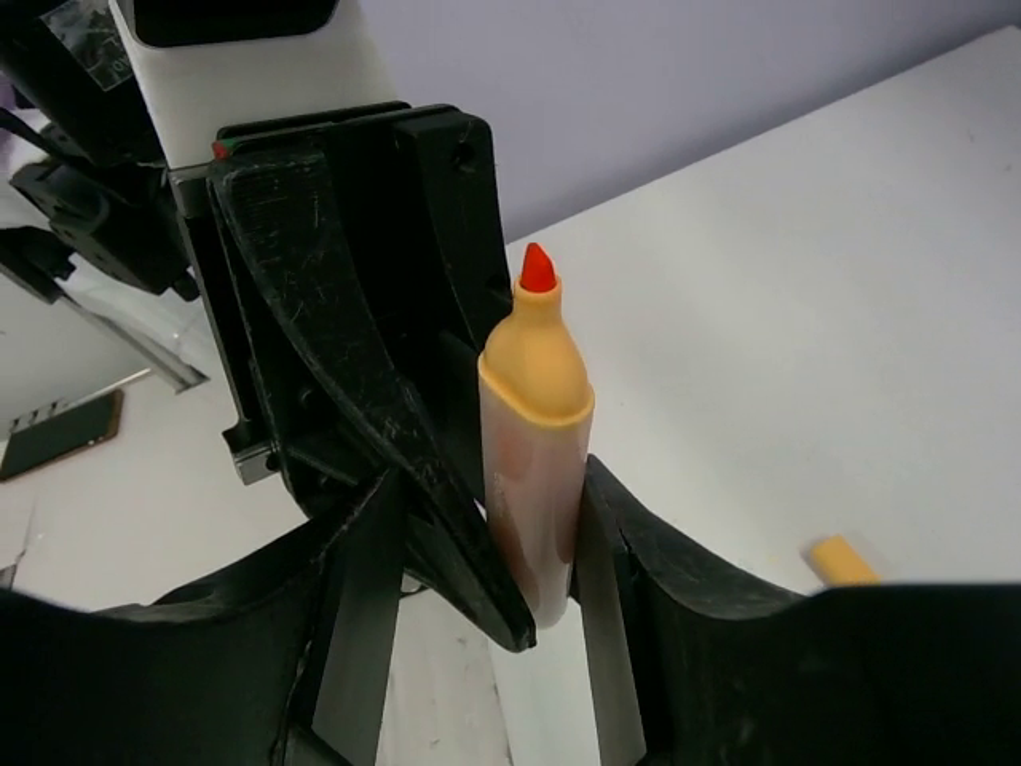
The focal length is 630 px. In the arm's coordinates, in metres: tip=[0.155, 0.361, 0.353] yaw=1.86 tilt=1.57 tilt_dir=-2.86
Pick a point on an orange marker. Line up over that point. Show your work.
Orange marker: pixel (536, 398)
Going straight down, the gripper lands at: (666, 739)
Error right in the image ≈ 0.021 m, after correcting for the viewing angle (in raw pixels, the point is left of the landing spot)
Error up in the image ≈ -0.014 m, after correcting for the viewing angle (in raw pixels, the point is above the landing spot)
Image right, in the arm's axes = (cos(yaw), sin(yaw)) = (cos(1.86), sin(1.86)) = (-0.285, 0.958)
Image up, in the arm's axes = (-sin(yaw), cos(yaw)) = (-0.958, -0.285)
Move = error right × image right + error up × image up = 0.021 × (-0.285, 0.958) + (-0.014) × (-0.958, -0.285) = (0.007, 0.024) m
New position = tip + move = (0.155, 0.361) + (0.007, 0.024) = (0.162, 0.385) m
Distance to move = √(0.007² + 0.024²) = 0.025 m
Lined up already (within 0.02 m)? 0.025 ≥ 0.02, so no
